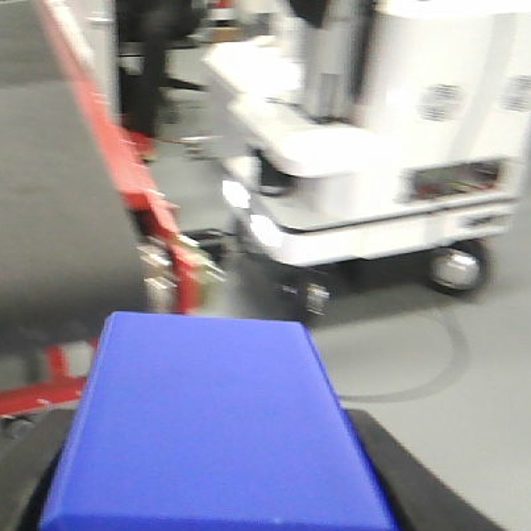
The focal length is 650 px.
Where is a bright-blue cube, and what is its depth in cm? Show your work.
Location: (216, 503)
Edge pixels: (57, 473), (372, 473)
Size in pixels = 372 − 57 = 315 px
True size ≈ 4.4 cm
Depth = focal length × true size / size in pixels = 650 × 4.4 / 315 = 9.1 cm
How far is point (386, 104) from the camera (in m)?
1.529
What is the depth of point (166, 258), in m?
0.647
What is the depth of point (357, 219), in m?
1.680
